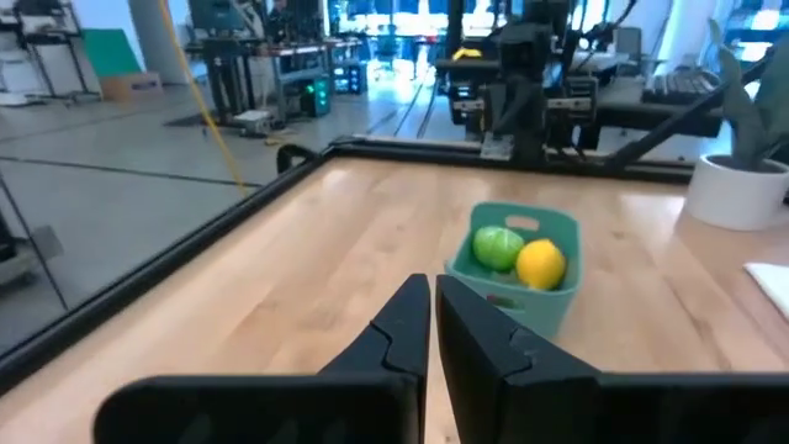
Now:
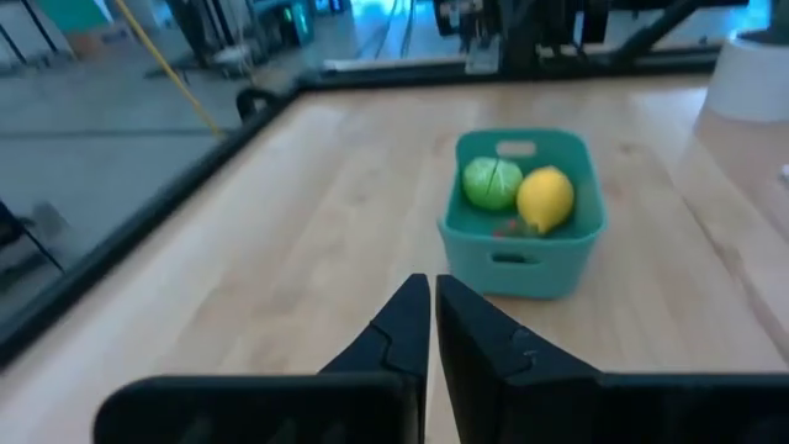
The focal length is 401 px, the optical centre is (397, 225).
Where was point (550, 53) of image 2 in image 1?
[554, 152]
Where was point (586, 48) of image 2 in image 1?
[584, 152]
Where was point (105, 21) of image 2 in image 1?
[138, 70]
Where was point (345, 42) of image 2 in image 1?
[359, 119]
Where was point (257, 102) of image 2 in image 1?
[294, 159]
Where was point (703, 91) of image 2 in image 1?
[682, 198]
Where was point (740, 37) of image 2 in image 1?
[710, 159]
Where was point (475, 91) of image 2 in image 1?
[487, 174]
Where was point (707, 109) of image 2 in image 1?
[685, 212]
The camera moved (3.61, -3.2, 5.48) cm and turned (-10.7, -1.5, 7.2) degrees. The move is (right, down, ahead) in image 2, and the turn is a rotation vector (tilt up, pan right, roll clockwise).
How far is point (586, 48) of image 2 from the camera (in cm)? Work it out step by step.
Same point in image 1: (584, 152)
Lens distortion: small
Corrected for the turn = (584, 152) rotated by (10.7, 1.5, -7.2) degrees = (592, 44)
Parallax in x = 592 − 586 = 6 px, too small to triangulate
Estimated depth ≈ 65.3 cm
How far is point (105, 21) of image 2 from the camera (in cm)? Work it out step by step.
Same point in image 1: (138, 70)
Lens distortion: small
Corrected for the turn = (138, 70) rotated by (10.7, 1.5, -7.2) degrees = (108, 17)
Parallax in y = 17 − 21 = -4 px, too small to triangulate
Estimated depth ≈ 521.2 cm
